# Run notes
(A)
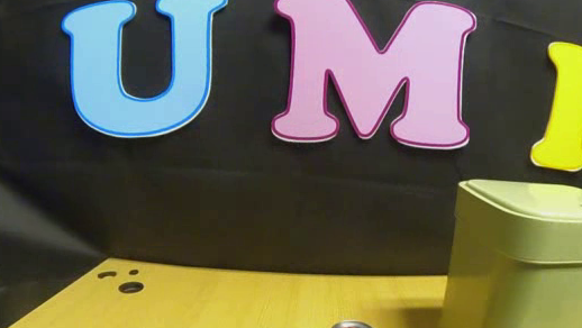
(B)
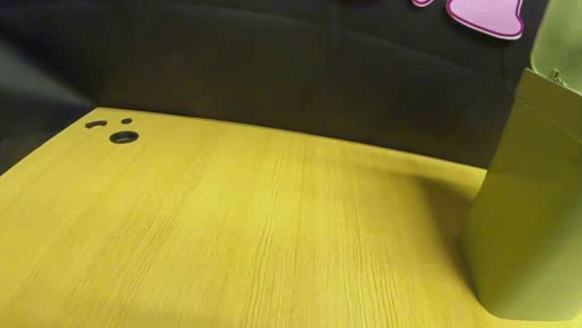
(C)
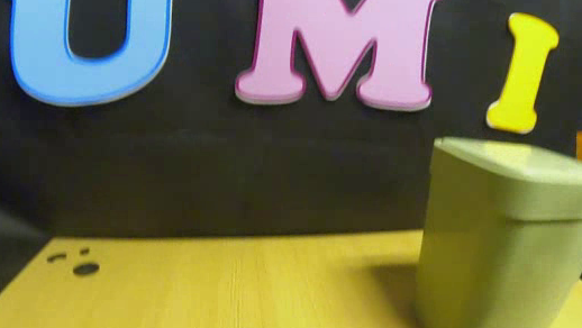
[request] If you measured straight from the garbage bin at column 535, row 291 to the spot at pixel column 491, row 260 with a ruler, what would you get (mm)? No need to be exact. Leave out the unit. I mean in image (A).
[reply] 57
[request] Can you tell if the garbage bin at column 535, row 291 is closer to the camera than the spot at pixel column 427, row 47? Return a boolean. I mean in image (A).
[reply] True
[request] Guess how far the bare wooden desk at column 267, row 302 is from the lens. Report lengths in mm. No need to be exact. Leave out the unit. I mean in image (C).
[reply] 507
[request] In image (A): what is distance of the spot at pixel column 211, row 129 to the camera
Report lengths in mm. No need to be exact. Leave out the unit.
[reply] 642
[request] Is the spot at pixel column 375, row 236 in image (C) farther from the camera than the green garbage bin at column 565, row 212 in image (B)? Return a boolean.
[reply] True
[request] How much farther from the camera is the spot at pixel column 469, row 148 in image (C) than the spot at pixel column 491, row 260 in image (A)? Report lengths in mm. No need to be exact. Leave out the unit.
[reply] 83
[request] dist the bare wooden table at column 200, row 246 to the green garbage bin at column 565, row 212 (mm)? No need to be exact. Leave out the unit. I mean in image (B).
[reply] 387
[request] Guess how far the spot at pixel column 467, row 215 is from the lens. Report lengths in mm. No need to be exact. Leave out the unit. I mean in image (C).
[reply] 359
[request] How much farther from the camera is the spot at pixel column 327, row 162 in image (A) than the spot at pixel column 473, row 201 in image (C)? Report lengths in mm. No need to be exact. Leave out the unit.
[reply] 299
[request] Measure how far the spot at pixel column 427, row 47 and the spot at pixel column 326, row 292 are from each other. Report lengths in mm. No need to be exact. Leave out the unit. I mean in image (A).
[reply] 552
